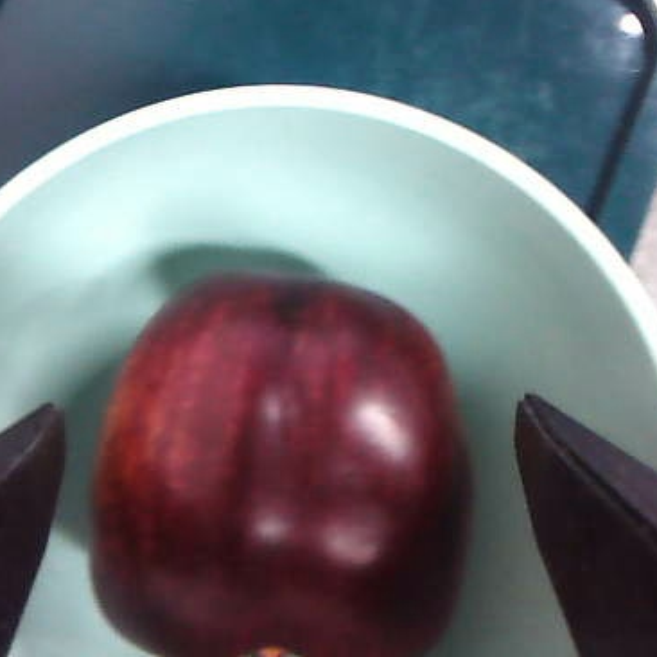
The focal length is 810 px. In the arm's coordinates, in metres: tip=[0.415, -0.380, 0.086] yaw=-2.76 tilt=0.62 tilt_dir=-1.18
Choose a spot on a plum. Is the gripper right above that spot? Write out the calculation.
Plum: at (282, 469)
Going straight down, the gripper lands at: (300, 423)
Offset right in the image ≈ -0.003 m
Offset up in the image ≈ -0.007 m
Image right, in the arm's axes = (cos(yaw), sin(yaw)) = (cos(-2.76), sin(-2.76)) = (-0.928, -0.372)
Image up, in the arm's axes = (-sin(yaw), cos(yaw)) = (0.372, -0.928)
Move = offset right × image right + offset up × image up = -0.003 × (-0.928, -0.372) + (-0.007) × (0.372, -0.928) = (0.000, 0.008) m
Goal = tip + move = (0.415, -0.380) + (0.000, 0.008) = (0.415, -0.372) m
Length of the move = √(0.000² + 0.008²) = 0.008 m
Lined up (within 0.02 m)? 0.008 < 0.02, so yes
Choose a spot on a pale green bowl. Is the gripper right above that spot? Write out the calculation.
Pale green bowl: at (512, 243)
Going straight down, the gripper lands at: (300, 423)
Offset right in the image ≈ 0.037 m
Offset up in the image ≈ 0.030 m
Image right, in the arm's axes = (cos(yaw), sin(yaw)) = (cos(-2.76), sin(-2.76)) = (-0.928, -0.372)
Image up, in the arm's axes = (-sin(yaw), cos(yaw)) = (0.372, -0.928)
Move = offset right × image right + offset up × image up = 0.037 × (-0.928, -0.372) + 0.030 × (0.372, -0.928) = (-0.023, -0.042) m
Goal = tip + move = (0.415, -0.380) + (-0.023, -0.042) = (0.392, -0.422) m
Length of the move = √((-0.023)² + (-0.042)²) = 0.048 m
Lined up (within 0.02 m)? 0.048 ≥ 0.02, so no
